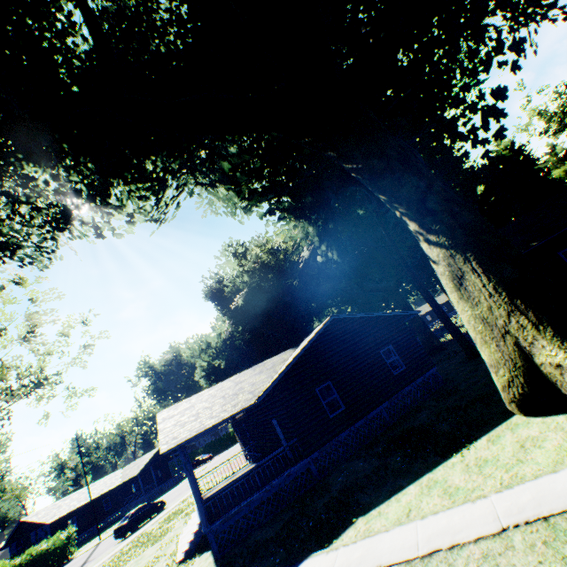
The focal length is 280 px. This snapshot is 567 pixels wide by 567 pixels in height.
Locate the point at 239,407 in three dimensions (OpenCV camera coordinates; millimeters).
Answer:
(-2099, 5916, 13570)

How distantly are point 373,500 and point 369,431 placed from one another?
20.8ft

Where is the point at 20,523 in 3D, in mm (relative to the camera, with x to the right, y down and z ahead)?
(-37178, 33918, 40125)

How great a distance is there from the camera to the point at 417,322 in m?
32.6

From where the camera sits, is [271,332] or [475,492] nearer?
[475,492]

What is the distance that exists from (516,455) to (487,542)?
3.11 meters

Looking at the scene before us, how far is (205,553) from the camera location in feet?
40.6

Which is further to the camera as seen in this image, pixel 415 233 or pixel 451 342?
pixel 451 342

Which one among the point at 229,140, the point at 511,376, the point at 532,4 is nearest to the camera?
the point at 511,376

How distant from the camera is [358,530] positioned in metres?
7.98

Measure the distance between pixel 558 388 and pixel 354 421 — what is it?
9186mm

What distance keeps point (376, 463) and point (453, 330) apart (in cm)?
1282

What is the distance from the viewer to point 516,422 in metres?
8.95

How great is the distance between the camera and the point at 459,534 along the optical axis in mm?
5801

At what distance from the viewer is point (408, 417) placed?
1509cm

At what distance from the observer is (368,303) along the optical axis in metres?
35.7

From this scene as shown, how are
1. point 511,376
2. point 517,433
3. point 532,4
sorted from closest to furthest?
point 517,433, point 511,376, point 532,4

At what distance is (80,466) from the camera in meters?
70.6

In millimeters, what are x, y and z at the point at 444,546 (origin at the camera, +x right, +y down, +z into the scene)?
(3250, 5310, 5730)

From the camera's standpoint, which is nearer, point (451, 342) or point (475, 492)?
point (475, 492)

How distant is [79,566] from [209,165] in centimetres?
3528

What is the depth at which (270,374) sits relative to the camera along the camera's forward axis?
664 inches

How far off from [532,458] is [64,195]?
20663mm
